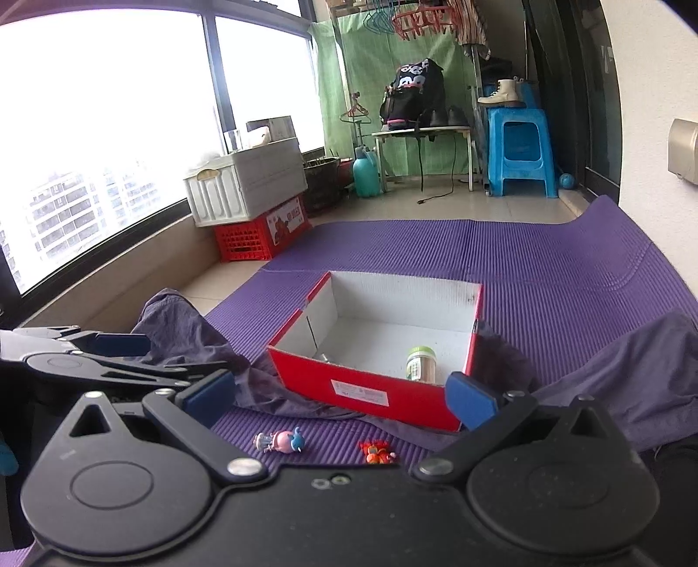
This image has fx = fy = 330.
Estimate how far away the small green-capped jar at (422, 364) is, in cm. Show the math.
Physical size ≈ 4.4 cm
Edge pixels: (406, 364), (436, 365)
Apparent size = √((436 − 406)² + (365 − 364)²) = 30 px
Distance from the camera = focal length × physical size ÷ apparent size = 330 × 4.4 ÷ 30 = 48.4 cm
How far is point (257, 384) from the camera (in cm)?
49.2
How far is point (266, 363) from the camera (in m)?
0.575
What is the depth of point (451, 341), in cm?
53.4
